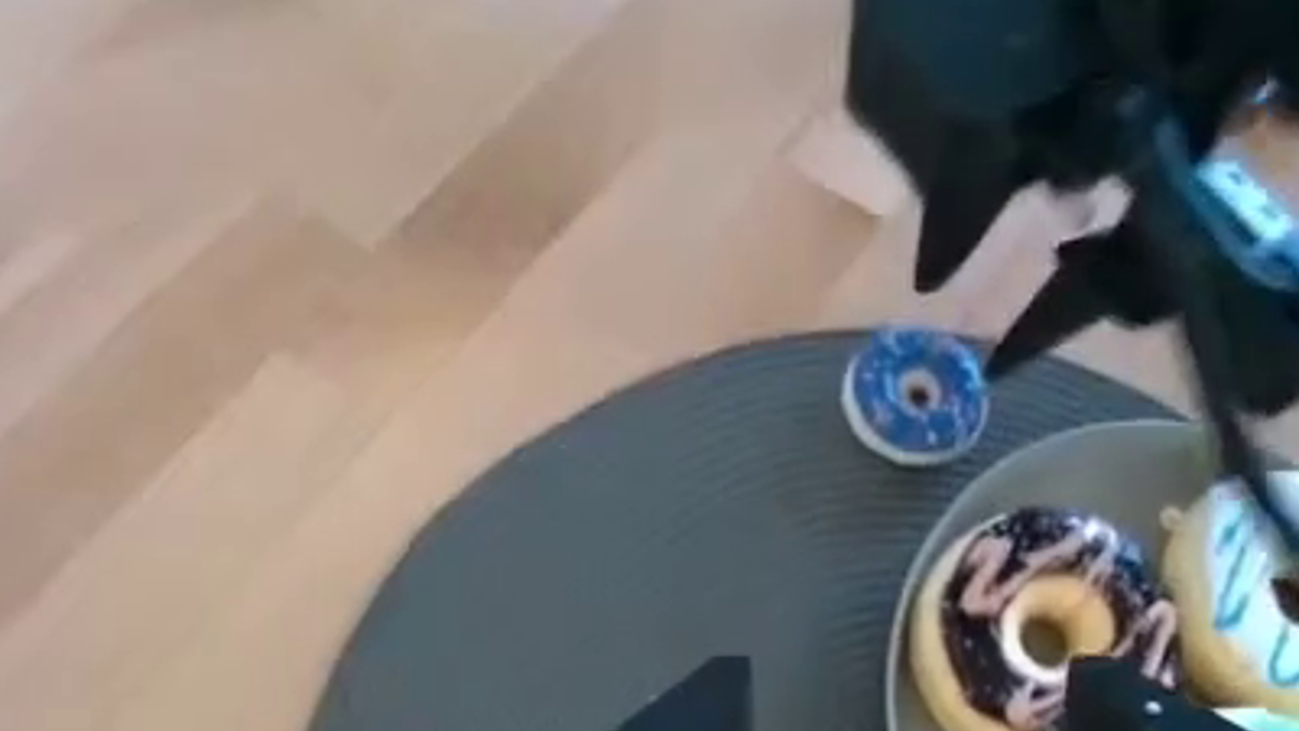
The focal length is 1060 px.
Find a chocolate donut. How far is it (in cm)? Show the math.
Pixel: (1050, 576)
Edge pixels: (937, 714), (1142, 554)
Size in pixels = √((1142 − 937)² + (714 − 554)²) = 260 px
Actual size ≈ 8.2 cm
Distance from the camera = focal length × actual size / size in pixels = 1060 × 8.2 / 260 = 33.4 cm
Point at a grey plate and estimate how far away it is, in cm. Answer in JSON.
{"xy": [1115, 469], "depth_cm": 36.0}
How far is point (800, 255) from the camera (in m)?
0.393
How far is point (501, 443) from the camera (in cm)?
35.0
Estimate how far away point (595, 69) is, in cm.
41.5
